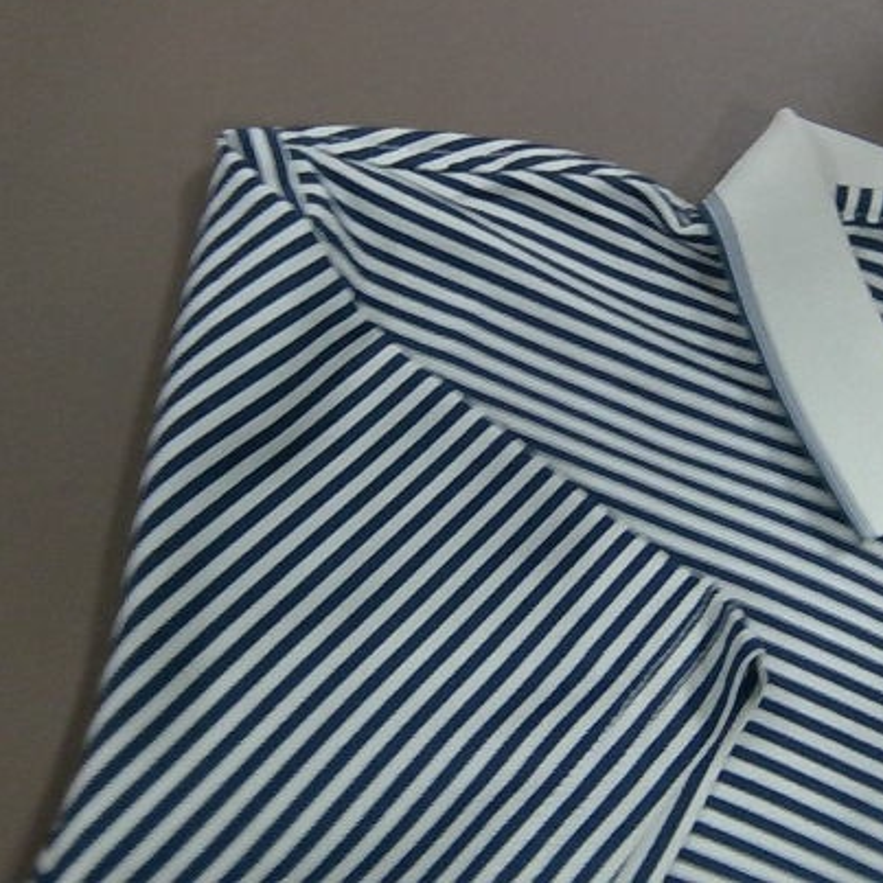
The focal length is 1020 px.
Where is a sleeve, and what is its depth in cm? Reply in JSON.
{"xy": [404, 662], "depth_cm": 22.3}
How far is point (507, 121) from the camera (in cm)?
27.8
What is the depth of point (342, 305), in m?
0.243
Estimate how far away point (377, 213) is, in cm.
25.5
